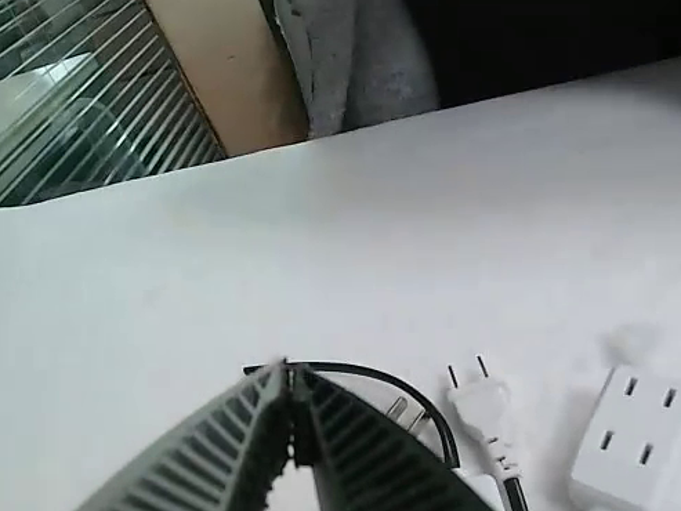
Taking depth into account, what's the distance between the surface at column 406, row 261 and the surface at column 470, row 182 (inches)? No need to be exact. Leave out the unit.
2
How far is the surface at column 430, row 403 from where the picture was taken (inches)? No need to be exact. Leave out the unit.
9
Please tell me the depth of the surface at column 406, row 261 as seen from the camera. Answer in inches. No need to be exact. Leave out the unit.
11
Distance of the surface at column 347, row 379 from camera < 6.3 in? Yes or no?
no
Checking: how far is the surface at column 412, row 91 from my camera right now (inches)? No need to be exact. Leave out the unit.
15
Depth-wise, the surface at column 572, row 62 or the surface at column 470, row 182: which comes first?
surface at column 470, row 182
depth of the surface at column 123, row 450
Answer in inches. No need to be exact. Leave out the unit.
10
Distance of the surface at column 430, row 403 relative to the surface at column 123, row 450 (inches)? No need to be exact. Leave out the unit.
5
